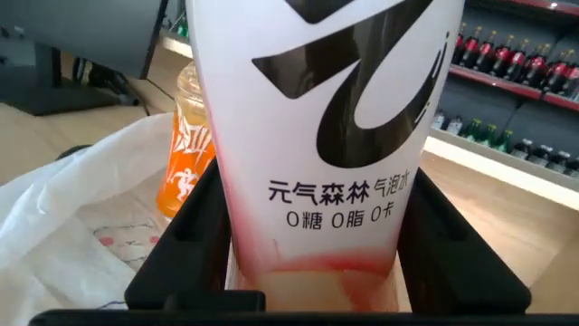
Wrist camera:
- How far away from the viewer does the orange bottle at <185, 155> sit?
- about 31.6 cm
- Taking the white-labelled bottle at <327, 136> as the reference, how far behind it is the bag at <73, 217> in depth?
- about 23.2 cm
- Work out how far pixel <369, 248> is from the camera's viewpoint.
- about 7.9 cm
- Is distance camera to pixel <241, 143> smaller than 3 cm?
- no
- From where this photo was taken, how far away is pixel <109, 121>?
- about 58.6 cm
- Find the distance between the orange bottle at <185, 155> and the white-labelled bottle at <327, 136>.
- about 28.1 cm
